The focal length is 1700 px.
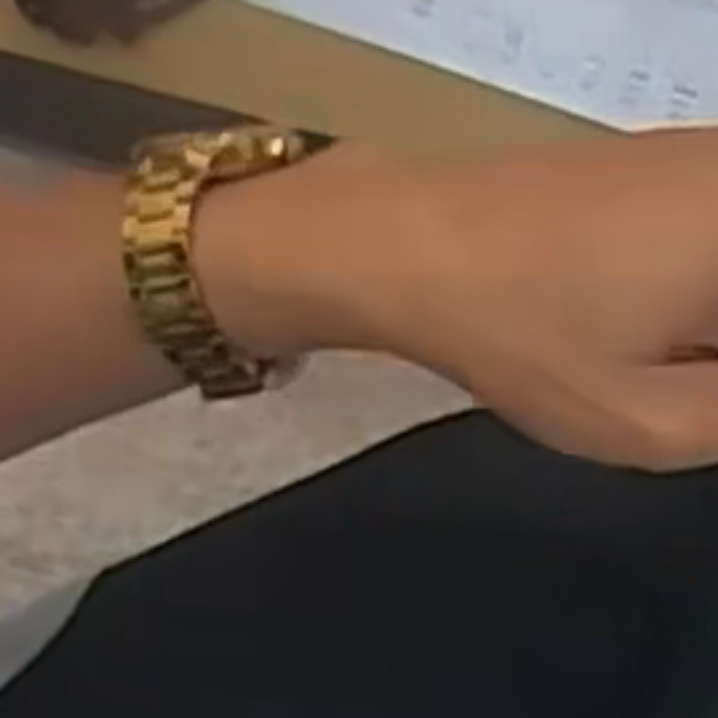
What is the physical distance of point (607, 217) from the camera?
349mm

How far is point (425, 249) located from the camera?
14.39 inches

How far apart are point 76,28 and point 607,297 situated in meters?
0.432

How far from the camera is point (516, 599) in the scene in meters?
0.498

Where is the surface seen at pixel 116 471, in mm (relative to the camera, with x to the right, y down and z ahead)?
(-102, 47, 713)

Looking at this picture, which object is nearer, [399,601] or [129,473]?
[399,601]

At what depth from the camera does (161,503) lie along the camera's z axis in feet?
2.328

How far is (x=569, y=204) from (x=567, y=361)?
3.3 cm

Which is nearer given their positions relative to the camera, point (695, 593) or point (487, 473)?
point (695, 593)

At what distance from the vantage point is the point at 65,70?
72.5cm

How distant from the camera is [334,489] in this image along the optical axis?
22.95 inches

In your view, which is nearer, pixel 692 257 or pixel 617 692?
pixel 692 257

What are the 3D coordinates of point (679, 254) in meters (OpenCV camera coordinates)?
(0.063, -0.020, 0.338)

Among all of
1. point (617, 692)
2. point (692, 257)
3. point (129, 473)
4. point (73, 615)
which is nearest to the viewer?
point (692, 257)

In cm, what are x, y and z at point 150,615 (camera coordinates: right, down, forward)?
(-6.6, 8.2, 53.9)

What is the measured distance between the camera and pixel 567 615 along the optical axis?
0.492m

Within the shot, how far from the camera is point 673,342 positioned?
345 millimetres

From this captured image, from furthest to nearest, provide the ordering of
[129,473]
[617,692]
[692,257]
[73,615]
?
[129,473], [73,615], [617,692], [692,257]

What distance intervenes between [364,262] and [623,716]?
0.181 meters

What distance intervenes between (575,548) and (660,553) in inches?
0.99

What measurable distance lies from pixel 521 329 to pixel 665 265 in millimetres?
33

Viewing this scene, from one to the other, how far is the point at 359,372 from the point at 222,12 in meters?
0.166

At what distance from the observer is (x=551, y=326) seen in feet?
1.151
